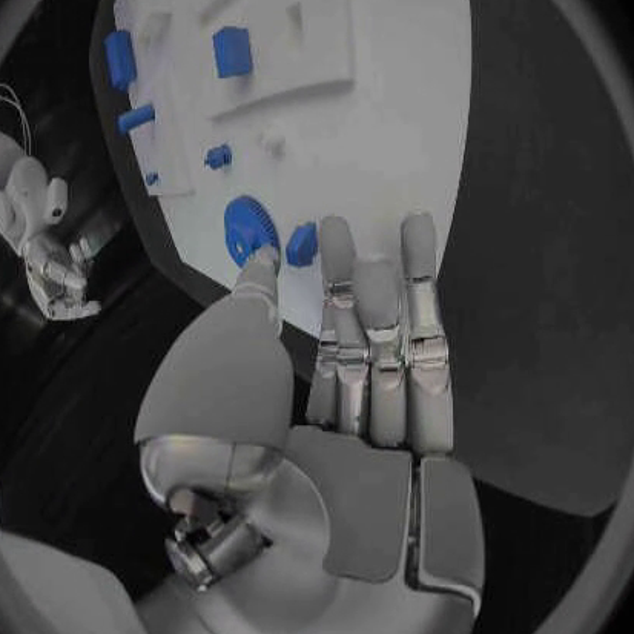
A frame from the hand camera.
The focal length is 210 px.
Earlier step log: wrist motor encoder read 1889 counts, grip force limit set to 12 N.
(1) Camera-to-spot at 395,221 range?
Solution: 0.103 m
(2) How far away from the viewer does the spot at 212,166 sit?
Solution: 0.128 m
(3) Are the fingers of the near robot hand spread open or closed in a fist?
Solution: Open, mostly extended
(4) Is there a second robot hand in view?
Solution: Yes, there's another one at the left side of the picture.
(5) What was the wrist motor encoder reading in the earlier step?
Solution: 1889 counts
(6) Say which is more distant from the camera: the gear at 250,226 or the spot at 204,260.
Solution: The spot at 204,260
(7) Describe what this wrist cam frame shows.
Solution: A grey and silver robot hand reaches over a white surface with several blue parts on it, including a toothed wheel, and another robot hand is visible at the left.
